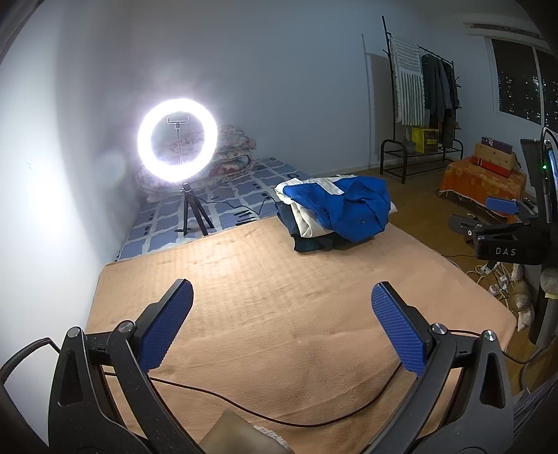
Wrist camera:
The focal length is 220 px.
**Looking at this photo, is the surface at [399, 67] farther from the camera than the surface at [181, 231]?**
Yes.

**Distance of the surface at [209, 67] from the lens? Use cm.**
~124 centimetres.

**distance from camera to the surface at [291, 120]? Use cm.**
~169 centimetres.

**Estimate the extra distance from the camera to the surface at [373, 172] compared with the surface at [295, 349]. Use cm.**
~181 centimetres.

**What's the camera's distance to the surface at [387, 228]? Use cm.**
~61 centimetres.

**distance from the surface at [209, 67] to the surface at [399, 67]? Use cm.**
~171 centimetres.

